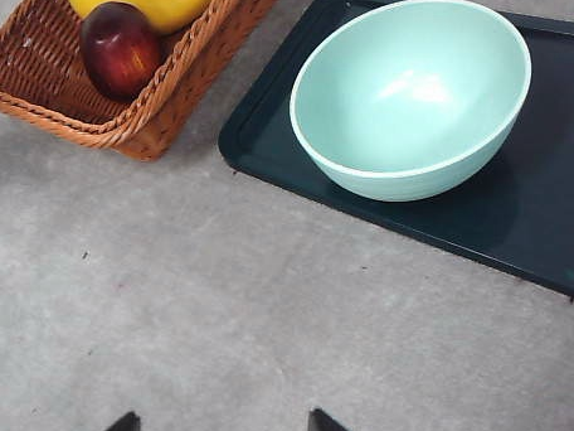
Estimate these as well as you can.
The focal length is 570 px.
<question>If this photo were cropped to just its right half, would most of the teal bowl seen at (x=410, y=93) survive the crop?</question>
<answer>Yes.</answer>
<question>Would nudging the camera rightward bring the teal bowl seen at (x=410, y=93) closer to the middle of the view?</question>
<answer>Yes.</answer>
